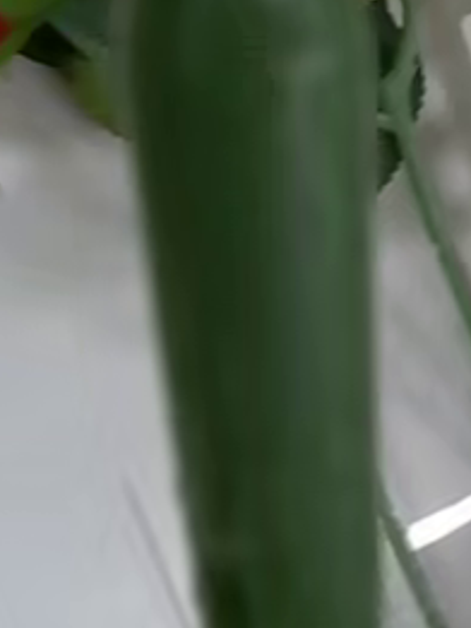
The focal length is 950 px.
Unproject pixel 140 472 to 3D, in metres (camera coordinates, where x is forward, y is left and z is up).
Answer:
(0.259, 0.025, -0.042)

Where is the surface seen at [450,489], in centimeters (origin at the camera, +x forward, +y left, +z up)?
(28.6, -6.6, -5.3)

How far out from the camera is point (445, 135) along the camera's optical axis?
27.5 cm

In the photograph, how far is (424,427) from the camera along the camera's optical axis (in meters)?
0.281

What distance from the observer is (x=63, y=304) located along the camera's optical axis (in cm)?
24.9

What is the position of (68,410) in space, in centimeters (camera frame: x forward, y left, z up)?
(25.2, 4.3, -2.5)

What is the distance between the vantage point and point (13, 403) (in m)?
0.249

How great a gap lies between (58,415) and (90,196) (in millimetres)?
57

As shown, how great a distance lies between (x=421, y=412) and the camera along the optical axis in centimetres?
28.1

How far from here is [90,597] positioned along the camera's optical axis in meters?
0.259

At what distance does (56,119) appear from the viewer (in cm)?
24.3

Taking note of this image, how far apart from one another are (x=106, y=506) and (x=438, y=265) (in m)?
0.116

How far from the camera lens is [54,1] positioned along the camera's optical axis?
7.81 inches

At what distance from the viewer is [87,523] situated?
0.257 m
